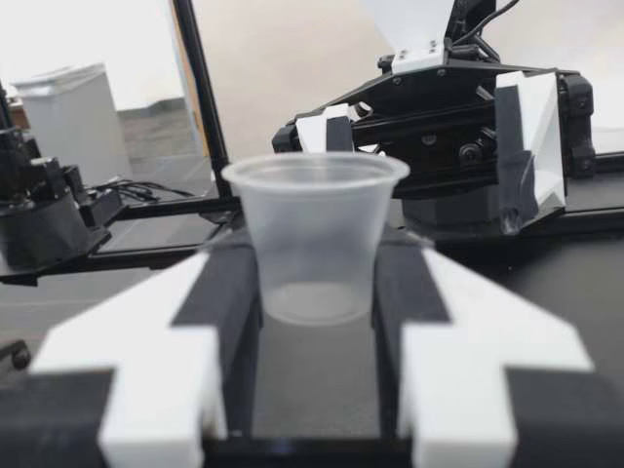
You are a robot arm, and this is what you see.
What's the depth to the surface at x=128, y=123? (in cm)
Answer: 486.7 cm
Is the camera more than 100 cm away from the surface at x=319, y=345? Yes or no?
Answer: no
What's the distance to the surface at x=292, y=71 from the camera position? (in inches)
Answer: 35.5 in
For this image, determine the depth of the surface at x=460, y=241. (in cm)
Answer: 62.9 cm
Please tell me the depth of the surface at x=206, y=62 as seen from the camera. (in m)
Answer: 0.854 m
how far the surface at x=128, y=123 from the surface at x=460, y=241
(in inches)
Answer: 181.7 in
